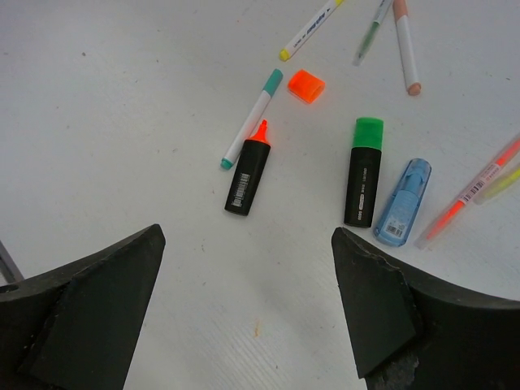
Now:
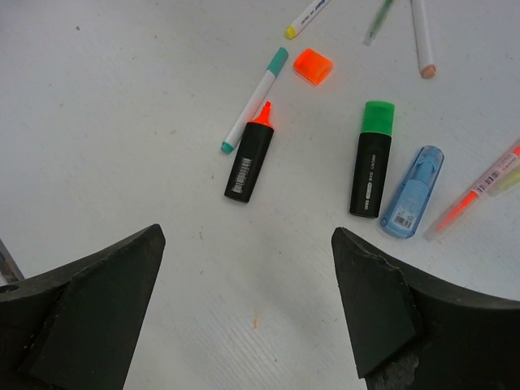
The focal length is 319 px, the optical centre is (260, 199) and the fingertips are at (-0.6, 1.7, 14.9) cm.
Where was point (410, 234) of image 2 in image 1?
[402, 242]
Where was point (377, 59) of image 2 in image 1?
[366, 78]
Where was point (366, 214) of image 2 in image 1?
[359, 224]
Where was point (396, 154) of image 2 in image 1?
[387, 167]
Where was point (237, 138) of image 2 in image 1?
[236, 155]
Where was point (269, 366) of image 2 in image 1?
[270, 373]
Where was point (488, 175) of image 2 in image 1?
[473, 184]
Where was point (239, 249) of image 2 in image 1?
[239, 260]
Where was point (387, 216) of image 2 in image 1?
[380, 226]
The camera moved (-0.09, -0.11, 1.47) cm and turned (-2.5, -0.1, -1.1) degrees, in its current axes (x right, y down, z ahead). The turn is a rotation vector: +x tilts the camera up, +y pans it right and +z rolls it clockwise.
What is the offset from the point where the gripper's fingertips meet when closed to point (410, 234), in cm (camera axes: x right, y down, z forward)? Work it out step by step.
In image 1: (402, 242)
Lens distortion: small
With the camera's turn undone = (402, 242) rotated by (2.5, 0.1, 1.1) degrees = (401, 231)
Disparity in x = 401 - 410 = -9 px, too small to triangulate
Estimated depth ~ 25.5 cm
Right of the camera = (x - centre x) * depth / focal length = (410 - 260) * 25.5 / 319 = 12.0 cm
Down from the camera = (y - centre y) * depth / focal length = (234 - 199) * 25.5 / 319 = 2.8 cm
From the fingertips = (right, down, depth) - fingertips = (12.0, 2.8, 25.5) - (-0.6, 1.7, 14.9) = (12.6, 1.1, 10.6) cm
Between the fingers? no
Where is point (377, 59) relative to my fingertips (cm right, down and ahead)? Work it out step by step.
In image 1: (366, 78)
Lens distortion: small
With the camera's turn undone = (366, 78) rotated by (2.5, 0.1, 1.1) degrees = (371, 64)
Disparity in x = 371 - 377 = -6 px, too small to triangulate
Estimated depth ~ 31.1 cm
Right of the camera ~ 11.5 cm
Down from the camera ~ -13.8 cm
From the fingertips = (right, down, depth) - fingertips = (11.5, -13.8, 31.1) - (-0.6, 1.7, 14.9) = (12.1, -15.5, 16.2) cm
Between the fingers? no
